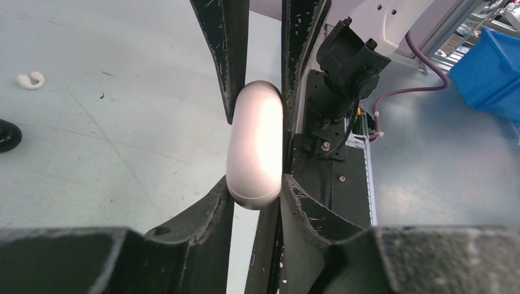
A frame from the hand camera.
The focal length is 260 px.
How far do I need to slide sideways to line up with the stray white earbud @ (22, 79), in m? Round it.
0.31 m left
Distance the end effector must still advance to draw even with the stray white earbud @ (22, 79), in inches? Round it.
8 in
